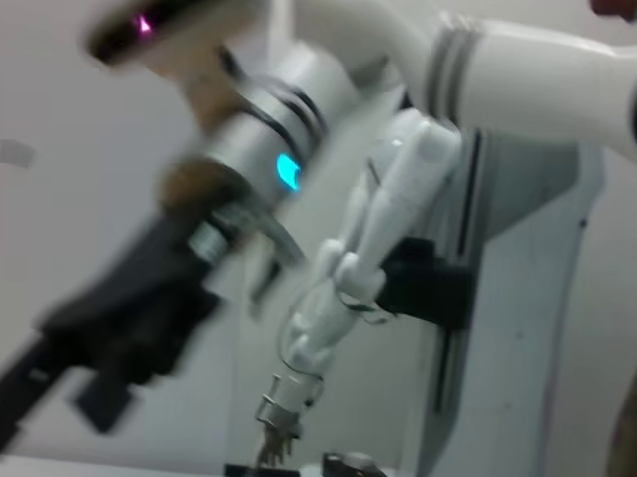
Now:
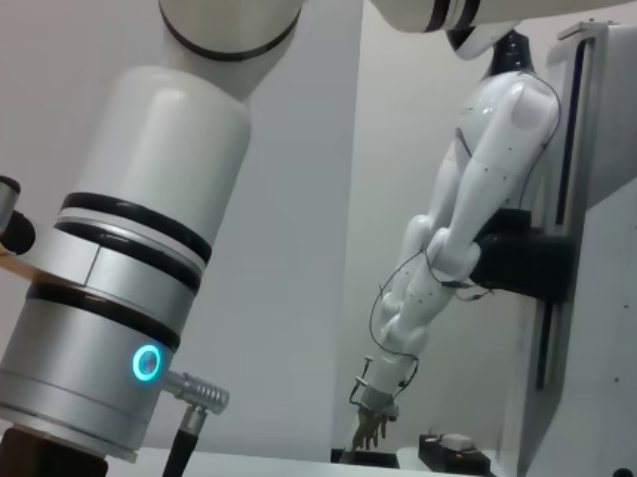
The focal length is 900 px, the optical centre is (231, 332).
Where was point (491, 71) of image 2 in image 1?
[400, 106]
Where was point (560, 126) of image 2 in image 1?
[463, 161]
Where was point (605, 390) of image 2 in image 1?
[498, 414]
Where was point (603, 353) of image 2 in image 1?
[497, 379]
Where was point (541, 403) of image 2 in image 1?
[438, 426]
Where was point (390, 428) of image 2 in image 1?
[295, 446]
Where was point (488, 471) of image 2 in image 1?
out of view
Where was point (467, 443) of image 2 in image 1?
[367, 462]
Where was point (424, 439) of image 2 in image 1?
[327, 457]
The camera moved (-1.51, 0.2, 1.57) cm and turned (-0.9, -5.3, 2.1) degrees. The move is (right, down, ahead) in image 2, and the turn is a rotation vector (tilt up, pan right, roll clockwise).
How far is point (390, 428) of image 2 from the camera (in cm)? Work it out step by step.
In image 1: (295, 446)
Lens distortion: small
Without the rotation = (295, 446) rotated by (0.9, 5.3, -2.1) degrees = (383, 429)
Disparity in x = 383 - 390 = -7 px, too small to triangulate
Estimated depth ≈ 263.2 cm
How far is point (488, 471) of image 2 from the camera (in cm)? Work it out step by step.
In image 1: out of view, so can't triangulate
Estimated depth ≈ 209.0 cm
